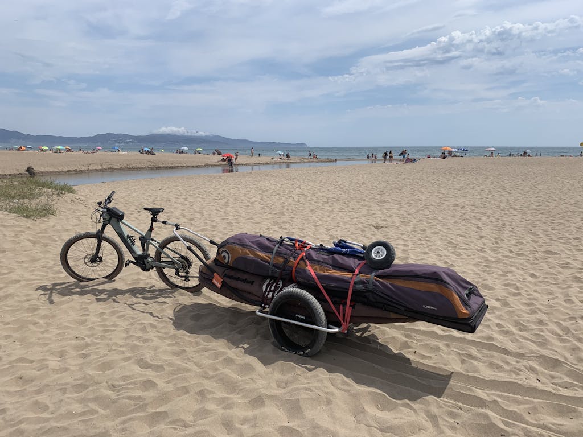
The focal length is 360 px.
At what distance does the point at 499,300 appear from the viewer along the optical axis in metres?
4.91

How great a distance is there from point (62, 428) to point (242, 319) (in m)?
2.06

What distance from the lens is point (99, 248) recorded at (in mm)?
5238

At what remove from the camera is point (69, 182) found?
72.5ft

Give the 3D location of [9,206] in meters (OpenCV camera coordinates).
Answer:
(-6.48, -0.27, 8.35)

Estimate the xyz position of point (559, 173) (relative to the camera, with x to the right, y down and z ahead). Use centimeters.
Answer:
(1526, -258, 2072)

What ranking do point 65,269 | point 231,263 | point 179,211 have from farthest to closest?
point 179,211 > point 65,269 > point 231,263

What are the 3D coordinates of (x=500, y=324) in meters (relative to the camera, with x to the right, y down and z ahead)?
(2.47, 1.25, 4.30)

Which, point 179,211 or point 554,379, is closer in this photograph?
point 554,379

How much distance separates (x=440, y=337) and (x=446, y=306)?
51.3 inches

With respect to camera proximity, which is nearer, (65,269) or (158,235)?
(65,269)

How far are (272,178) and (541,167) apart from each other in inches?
783

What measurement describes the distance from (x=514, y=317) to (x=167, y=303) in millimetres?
4382

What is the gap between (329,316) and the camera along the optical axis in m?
3.56

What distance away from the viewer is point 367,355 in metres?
3.63

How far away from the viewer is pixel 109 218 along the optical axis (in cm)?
512

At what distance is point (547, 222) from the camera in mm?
9016

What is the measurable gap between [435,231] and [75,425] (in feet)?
25.0

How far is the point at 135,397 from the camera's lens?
9.71ft

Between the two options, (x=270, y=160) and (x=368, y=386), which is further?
(x=270, y=160)

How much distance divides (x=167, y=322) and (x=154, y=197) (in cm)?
937

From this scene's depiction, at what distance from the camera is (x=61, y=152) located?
176 ft

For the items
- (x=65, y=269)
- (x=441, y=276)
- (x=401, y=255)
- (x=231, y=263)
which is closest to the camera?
(x=441, y=276)
